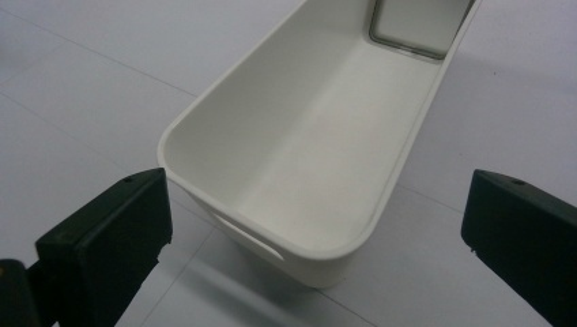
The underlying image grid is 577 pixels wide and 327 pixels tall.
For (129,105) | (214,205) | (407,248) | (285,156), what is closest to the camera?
(214,205)

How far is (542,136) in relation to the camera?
0.229m

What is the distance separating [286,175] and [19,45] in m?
0.373

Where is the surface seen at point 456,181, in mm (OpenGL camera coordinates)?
(122, -14, -214)

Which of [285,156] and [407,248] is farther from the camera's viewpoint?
[285,156]

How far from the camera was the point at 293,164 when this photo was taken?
0.747 feet

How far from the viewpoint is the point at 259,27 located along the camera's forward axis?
1.095 ft

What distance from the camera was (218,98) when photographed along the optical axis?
0.498 ft

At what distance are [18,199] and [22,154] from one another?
0.049 m

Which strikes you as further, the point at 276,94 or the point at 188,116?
the point at 276,94

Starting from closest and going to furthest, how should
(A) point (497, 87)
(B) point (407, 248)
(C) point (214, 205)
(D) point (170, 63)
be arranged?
(C) point (214, 205) < (B) point (407, 248) < (A) point (497, 87) < (D) point (170, 63)

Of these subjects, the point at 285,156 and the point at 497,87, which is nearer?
the point at 285,156

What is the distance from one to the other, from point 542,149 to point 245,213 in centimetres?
22.8

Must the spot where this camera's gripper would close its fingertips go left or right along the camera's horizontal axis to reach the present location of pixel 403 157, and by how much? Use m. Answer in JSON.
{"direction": "right", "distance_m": 0.037}

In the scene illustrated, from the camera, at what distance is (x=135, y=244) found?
0.072 metres

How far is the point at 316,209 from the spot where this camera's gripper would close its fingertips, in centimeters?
10.0

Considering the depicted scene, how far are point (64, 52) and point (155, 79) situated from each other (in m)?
0.135

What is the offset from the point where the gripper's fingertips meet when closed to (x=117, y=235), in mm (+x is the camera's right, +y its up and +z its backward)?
(-46, -9, 47)

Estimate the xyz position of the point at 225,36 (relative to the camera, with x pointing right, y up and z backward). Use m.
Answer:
(-0.070, 0.142, -0.330)

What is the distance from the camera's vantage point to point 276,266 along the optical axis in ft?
0.597

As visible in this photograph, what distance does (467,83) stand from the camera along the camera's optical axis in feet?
0.862

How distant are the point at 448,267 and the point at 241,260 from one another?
5.18 inches

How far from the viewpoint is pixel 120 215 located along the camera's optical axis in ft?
0.216

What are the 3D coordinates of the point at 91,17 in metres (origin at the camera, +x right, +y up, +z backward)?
(-0.250, 0.186, -0.374)

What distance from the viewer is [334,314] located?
0.175 meters

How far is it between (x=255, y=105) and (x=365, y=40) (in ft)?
0.564

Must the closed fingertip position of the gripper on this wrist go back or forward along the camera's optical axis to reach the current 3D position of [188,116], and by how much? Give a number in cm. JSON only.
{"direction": "forward", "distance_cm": 2.6}
